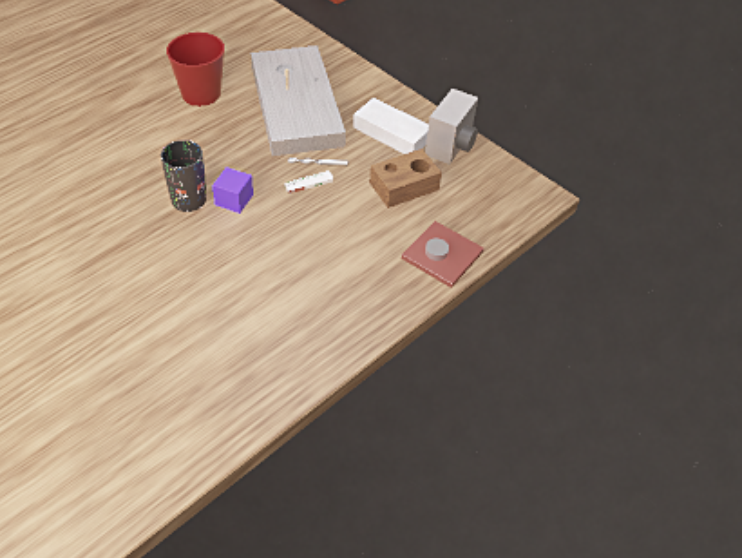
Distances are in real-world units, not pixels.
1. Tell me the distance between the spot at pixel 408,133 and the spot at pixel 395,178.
4.1 inches
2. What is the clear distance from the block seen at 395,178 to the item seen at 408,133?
0.7 inches
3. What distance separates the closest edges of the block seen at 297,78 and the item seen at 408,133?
0.8 inches
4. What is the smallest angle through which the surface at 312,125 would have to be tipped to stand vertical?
89°
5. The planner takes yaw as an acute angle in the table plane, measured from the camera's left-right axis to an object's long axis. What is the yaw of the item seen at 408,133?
36°
